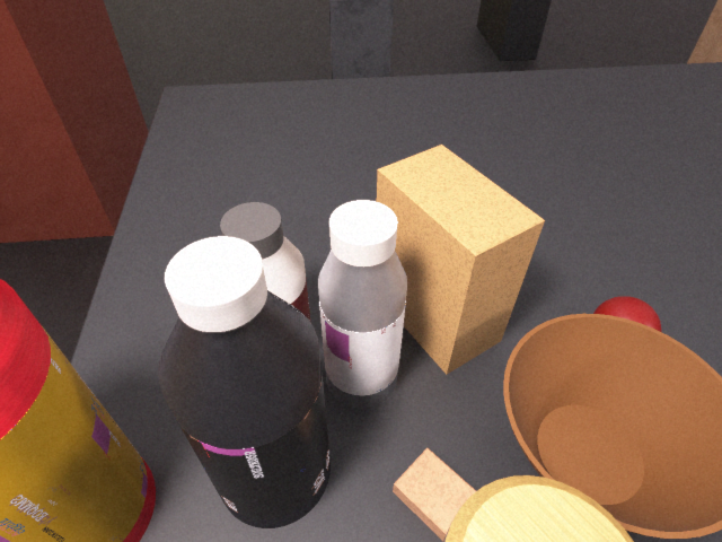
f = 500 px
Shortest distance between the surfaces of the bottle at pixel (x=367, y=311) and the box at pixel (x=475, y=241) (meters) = 0.022
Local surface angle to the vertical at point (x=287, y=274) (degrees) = 27
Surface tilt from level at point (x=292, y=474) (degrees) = 90
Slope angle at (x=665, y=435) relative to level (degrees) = 59
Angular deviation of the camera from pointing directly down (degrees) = 43
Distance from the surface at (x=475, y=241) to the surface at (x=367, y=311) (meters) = 0.063
